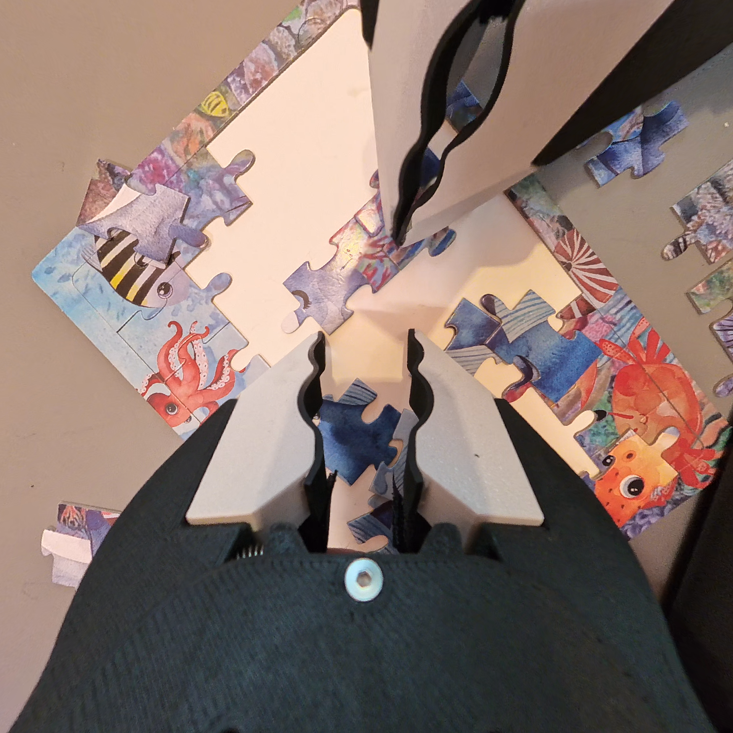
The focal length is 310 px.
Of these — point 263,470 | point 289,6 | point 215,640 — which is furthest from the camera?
point 289,6

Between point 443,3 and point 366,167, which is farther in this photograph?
point 366,167

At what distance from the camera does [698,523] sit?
16.1 centimetres

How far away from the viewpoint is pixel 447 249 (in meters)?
0.150

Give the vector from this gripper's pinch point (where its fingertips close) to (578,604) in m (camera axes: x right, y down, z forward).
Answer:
(0.034, 0.054, -0.102)

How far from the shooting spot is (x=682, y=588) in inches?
6.17

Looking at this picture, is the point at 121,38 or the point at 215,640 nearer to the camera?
the point at 215,640

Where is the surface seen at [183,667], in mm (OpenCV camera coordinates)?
(-24, 40, 41)

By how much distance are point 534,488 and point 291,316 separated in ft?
0.409

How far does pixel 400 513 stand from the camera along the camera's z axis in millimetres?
162

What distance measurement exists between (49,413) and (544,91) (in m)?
0.243

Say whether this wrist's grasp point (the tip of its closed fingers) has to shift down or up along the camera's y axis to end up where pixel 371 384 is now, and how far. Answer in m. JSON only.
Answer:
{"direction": "down", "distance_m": 0.025}

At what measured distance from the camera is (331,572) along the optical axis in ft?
0.164

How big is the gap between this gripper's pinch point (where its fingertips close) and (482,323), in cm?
5.8

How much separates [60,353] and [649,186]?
0.987ft

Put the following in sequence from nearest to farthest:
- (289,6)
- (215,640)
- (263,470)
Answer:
1. (215,640)
2. (263,470)
3. (289,6)

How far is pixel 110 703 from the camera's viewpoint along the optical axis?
38mm

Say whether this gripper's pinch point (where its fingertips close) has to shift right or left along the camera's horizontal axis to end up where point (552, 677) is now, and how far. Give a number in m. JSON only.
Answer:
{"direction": "right", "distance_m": 0.024}

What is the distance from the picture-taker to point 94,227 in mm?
149

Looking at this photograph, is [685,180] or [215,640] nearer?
[215,640]

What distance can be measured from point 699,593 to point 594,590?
0.583ft

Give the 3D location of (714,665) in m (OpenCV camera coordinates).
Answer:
(0.167, 0.143, 0.147)

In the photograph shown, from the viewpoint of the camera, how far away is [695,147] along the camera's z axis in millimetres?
143

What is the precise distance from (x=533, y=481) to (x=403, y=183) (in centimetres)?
10.5

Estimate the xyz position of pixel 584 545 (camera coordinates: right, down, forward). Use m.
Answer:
(0.041, 0.033, 0.058)

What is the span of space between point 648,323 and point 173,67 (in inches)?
10.13

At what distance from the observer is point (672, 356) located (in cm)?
15.2
